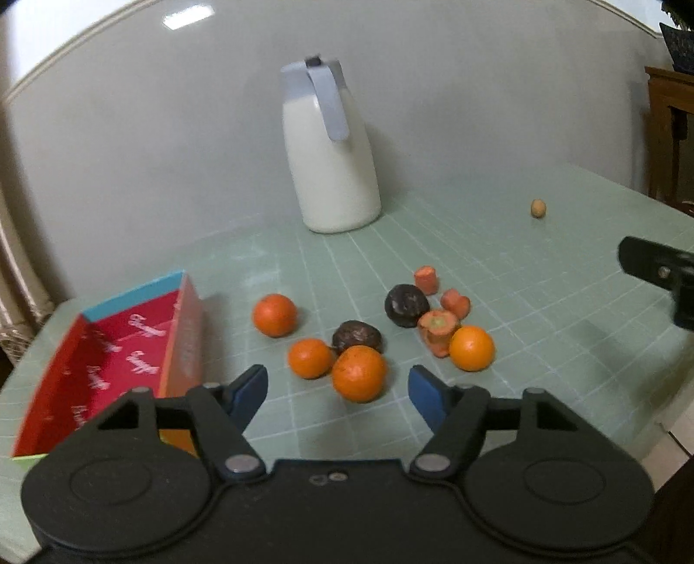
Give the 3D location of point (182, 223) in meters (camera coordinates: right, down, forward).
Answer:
(-0.309, -0.135, 0.571)

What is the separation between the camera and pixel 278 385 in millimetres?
246

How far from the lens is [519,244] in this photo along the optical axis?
355 mm

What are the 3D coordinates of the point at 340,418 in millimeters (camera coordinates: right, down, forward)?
(0, 85, 207)

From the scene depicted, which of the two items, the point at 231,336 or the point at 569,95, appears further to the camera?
the point at 569,95

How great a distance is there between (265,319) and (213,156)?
0.402 metres

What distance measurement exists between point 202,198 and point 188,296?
32.6cm

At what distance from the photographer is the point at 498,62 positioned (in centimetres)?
51.3

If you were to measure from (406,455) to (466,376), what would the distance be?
74mm

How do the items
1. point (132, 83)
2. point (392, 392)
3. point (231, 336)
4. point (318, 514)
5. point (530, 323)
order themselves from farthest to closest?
point (132, 83) > point (231, 336) > point (530, 323) > point (392, 392) > point (318, 514)

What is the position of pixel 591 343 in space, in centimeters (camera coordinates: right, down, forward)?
(20.2, 4.1, 20.0)

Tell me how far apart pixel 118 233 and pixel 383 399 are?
2.043 feet

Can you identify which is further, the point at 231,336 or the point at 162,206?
the point at 162,206

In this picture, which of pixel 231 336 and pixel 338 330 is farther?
pixel 231 336

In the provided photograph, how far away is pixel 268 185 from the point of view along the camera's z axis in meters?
0.572

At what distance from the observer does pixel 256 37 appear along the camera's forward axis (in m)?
0.432

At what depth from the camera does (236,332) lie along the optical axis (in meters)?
0.320

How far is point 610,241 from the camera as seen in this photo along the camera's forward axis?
31.4 centimetres

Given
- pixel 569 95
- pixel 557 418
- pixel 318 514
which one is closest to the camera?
pixel 318 514

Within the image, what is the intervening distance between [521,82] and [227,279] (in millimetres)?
747

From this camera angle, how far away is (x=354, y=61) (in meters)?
0.487

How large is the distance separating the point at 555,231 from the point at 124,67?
0.784 m

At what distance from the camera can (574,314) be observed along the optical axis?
234 millimetres
